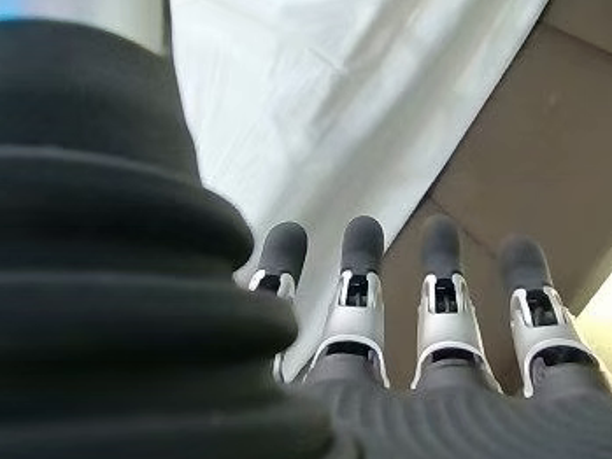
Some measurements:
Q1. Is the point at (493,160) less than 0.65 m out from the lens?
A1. Yes.

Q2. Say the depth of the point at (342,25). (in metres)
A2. Approximately 0.444 m.

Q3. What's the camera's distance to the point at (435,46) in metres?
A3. Approximately 0.457 m.

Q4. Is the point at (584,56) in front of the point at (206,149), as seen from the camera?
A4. Yes.

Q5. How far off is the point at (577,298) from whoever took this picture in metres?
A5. Approximately 0.463 m.

